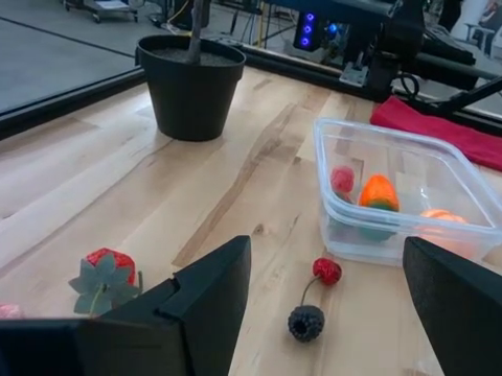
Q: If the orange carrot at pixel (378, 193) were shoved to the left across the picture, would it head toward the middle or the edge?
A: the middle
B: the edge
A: A
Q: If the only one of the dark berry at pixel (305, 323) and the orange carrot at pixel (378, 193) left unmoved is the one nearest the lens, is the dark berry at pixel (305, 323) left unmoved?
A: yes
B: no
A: A
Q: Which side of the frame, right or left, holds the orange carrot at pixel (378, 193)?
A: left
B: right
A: B
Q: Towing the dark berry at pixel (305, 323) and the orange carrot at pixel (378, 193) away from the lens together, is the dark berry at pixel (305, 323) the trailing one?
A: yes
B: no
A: A
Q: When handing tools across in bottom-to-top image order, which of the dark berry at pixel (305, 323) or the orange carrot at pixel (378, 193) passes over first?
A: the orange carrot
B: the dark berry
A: B
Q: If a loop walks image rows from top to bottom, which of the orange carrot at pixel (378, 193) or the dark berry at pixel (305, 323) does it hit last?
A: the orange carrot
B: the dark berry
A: B
